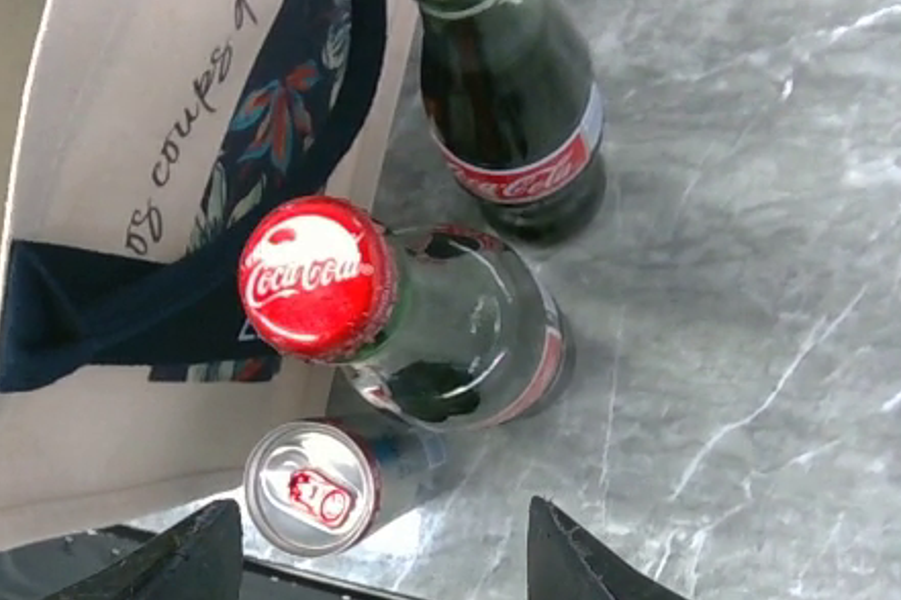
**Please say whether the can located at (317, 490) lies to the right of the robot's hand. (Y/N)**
N

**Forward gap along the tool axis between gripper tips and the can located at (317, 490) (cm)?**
8.8 cm.

